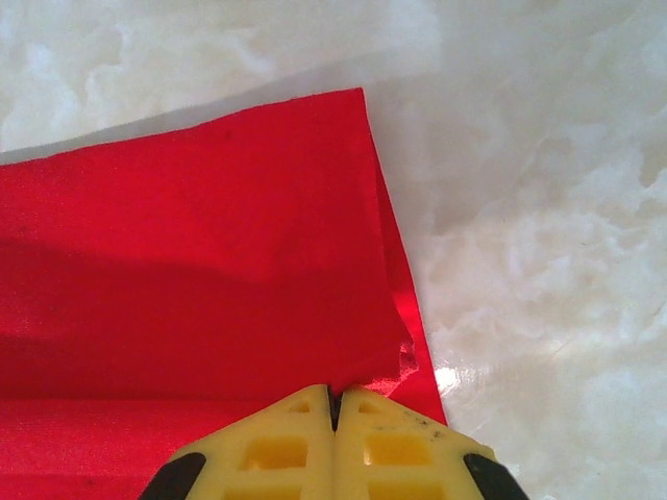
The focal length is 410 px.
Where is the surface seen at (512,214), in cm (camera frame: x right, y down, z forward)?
(6.0, -1.4, 13.7)

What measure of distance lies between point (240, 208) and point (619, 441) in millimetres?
167

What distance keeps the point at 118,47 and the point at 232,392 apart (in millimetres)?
120

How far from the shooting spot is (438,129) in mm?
131

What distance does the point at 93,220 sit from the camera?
13.6 centimetres

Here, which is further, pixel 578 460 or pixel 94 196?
pixel 578 460

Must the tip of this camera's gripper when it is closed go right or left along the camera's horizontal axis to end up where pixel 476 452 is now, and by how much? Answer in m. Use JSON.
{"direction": "right", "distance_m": 0.022}

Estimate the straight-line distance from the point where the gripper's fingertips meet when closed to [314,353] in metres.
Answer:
0.051

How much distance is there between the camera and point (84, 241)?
138 mm

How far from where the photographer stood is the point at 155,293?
143 millimetres

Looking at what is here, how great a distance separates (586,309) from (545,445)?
2.20 inches

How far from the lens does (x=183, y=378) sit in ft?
0.486

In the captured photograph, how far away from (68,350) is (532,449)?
17.8cm

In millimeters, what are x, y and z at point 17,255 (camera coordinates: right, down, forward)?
(-109, 0, 140)

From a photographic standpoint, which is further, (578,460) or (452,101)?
(578,460)

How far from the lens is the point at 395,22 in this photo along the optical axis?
124 millimetres

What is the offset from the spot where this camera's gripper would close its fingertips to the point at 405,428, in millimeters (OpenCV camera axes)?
(12, -5, -22)

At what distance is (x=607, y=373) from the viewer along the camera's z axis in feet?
0.492

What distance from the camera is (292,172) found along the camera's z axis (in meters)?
0.133

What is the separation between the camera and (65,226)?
13.7 centimetres

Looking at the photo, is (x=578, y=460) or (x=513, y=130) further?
(x=578, y=460)

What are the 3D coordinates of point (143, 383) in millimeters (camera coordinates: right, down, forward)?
(-70, 47, 149)

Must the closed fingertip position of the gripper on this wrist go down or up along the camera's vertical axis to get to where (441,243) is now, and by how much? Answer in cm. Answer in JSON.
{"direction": "up", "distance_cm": 3.9}

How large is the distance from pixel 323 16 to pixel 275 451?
119mm

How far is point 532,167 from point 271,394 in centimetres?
11.9
